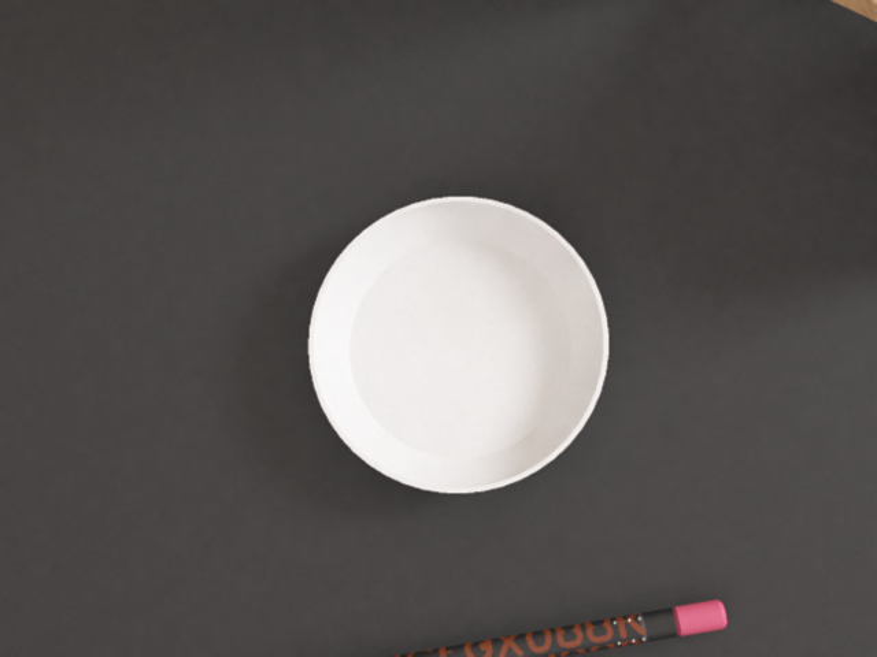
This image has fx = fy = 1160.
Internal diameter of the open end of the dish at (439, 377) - 76 millimeters
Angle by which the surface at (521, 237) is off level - 46°
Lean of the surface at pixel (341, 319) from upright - 48°
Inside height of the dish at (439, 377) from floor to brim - 10 millimeters
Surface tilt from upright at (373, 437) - 46°
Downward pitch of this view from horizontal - 80°
